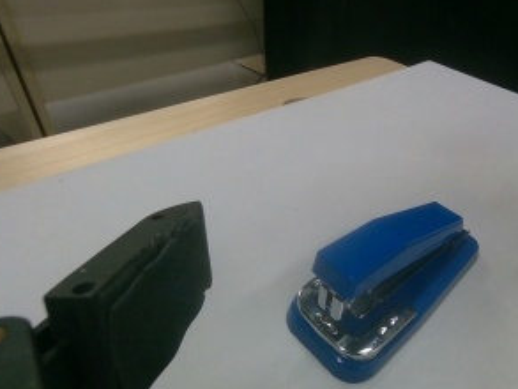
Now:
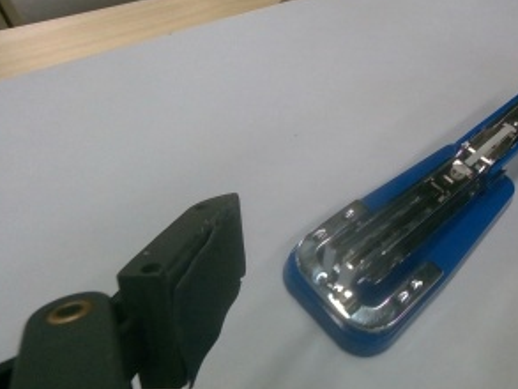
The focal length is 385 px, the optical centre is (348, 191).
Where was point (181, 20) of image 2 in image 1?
[201, 122]
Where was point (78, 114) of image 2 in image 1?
[120, 197]
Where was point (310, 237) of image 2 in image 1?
[308, 286]
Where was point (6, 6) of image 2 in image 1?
[42, 117]
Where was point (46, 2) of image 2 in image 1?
[76, 110]
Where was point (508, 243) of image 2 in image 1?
[475, 290]
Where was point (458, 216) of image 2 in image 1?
[429, 267]
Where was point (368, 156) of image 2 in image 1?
[356, 224]
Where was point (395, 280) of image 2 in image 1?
[375, 317]
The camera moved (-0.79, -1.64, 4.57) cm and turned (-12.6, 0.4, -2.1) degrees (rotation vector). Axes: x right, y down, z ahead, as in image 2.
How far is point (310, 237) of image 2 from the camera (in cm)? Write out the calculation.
In image 1: (308, 286)
Lens distortion: small
With the camera's turn undone = (308, 286) rotated by (12.6, -0.4, 2.1) degrees = (305, 198)
Shift in y = 198 - 237 = -39 px
Pixels from centre = 198 - 191 = 7 px
Depth = (focal length * move down - pixels from centre * move ahead) / shift = (385 * (-1.64) - 7 * 4.57) / (-39) = (-631.4 - 31.99) / (-39) = -663.39 / (-39) = 17.0 cm
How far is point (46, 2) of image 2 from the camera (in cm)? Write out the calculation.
In image 1: (76, 110)
Lens distortion: small
With the camera's turn undone = (76, 110) rotated by (12.6, -0.4, 2.1) degrees = (55, 4)
Shift in x = 55 - 46 = 9 px, too small to triangulate
Depth ~ 111.0 cm
